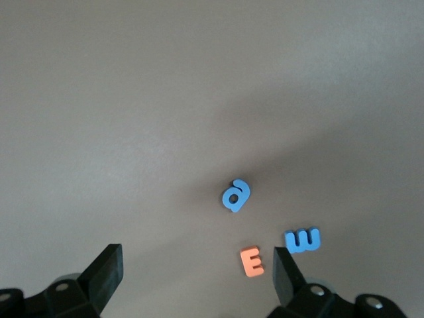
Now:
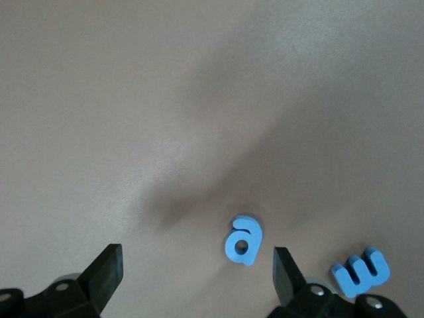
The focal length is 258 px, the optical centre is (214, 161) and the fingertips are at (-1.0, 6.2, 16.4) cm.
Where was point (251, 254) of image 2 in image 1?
[238, 205]
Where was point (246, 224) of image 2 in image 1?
[241, 185]
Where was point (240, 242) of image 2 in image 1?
[233, 196]
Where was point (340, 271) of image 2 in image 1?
[290, 234]
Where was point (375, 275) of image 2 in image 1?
[310, 244]
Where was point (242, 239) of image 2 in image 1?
[235, 194]
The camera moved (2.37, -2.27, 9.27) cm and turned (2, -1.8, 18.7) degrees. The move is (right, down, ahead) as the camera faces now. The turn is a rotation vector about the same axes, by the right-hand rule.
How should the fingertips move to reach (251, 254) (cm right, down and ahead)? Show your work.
In image 1: (238, 205)
Lens distortion: small
Corrected for the turn = (238, 205) rotated by (-2, 1.8, -18.7) degrees = (261, 203)
Shift in y = 203 − 254 = -51 px
Pixels from centre = 203 − 161 = 42 px
Depth = (focal length × move down − pixels from centre × move ahead) / shift = (258 × (-2.27) − 42 × 9.27) / (-51) = (-585.66 − 389.34) / (-51) = -975 / (-51) = 19.1 cm
Right of the camera = (x − centre x) × depth / focal length = (251 − 214) × 19.1 / 258 = 2.7 cm
Down from the camera = (y − centre y) × depth / focal length = (254 − 161) × 19.1 / 258 = 6.9 cm
Offset = (right, down, depth) − fingertips = (2.7, 6.9, 19.1) − (-1.0, 6.2, 16.4) = (3.7, 0.7, 2.7) cm
Between the fingers? no
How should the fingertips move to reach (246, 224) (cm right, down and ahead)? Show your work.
In image 1: (241, 185)
Lens distortion: small
Corrected for the turn = (241, 185) rotated by (-2, 1.8, -18.7) degrees = (257, 183)
Shift in y = 183 − 224 = -41 px
Pixels from centre = 183 − 161 = 22 px
Depth = (focal length × move down − pixels from centre × move ahead) / shift = (258 × (-2.27) − 22 × 9.27) / (-41) = (-585.66 − 203.94) / (-41) = -789.6 / (-41) = 19.3 cm
Right of the camera = (x − centre x) × depth / focal length = (246 − 214) × 19.3 / 258 = 2.4 cm
Down from the camera = (y − centre y) × depth / focal length = (224 − 161) × 19.3 / 258 = 4.7 cm
Offset = (right, down, depth) − fingertips = (2.4, 4.7, 19.3) − (-1.0, 6.2, 16.4) = (3.4, -1.5, 2.9) cm
Between the fingers? no
